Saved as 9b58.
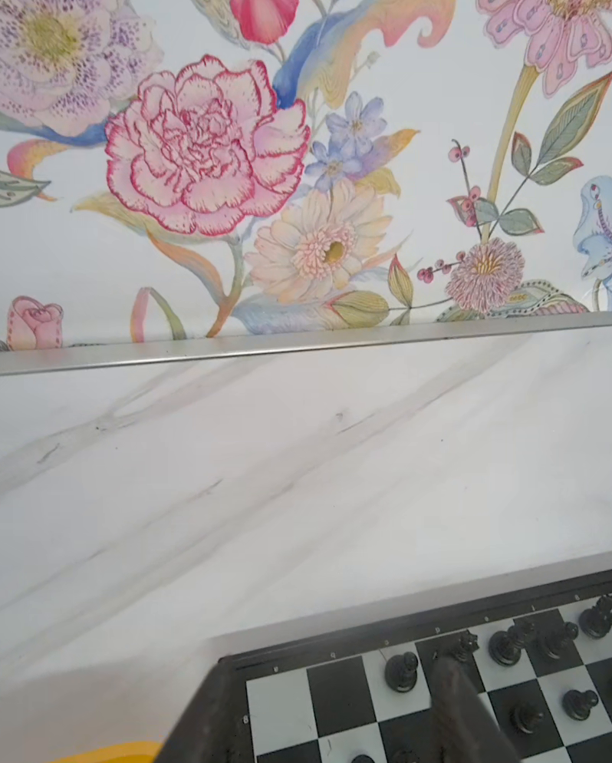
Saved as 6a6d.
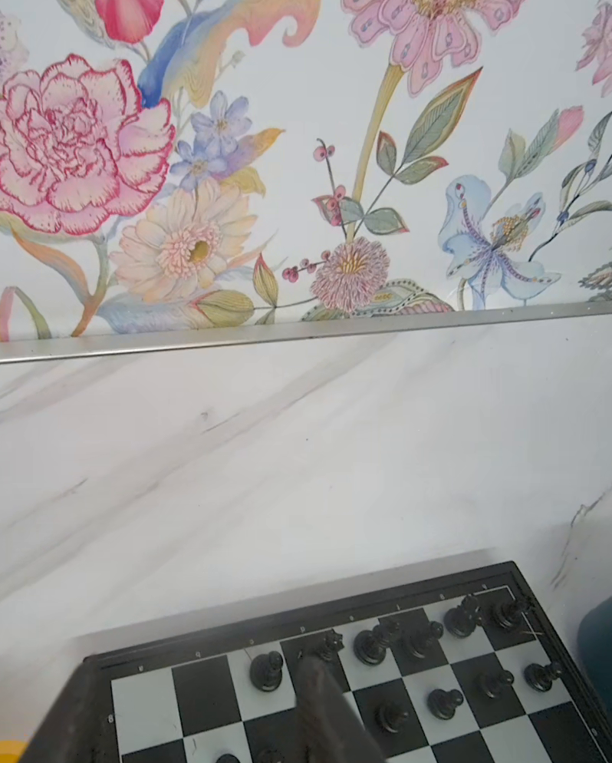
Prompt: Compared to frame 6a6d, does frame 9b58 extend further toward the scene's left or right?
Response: left

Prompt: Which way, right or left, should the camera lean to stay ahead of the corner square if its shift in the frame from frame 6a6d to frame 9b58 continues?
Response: right

